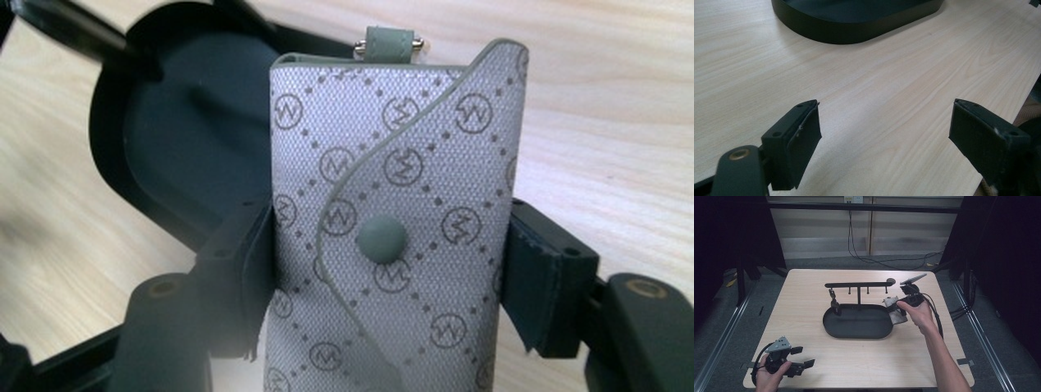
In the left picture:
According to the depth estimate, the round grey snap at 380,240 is 7.7 centimeters from the camera.
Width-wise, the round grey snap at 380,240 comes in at 1.0 centimeters.
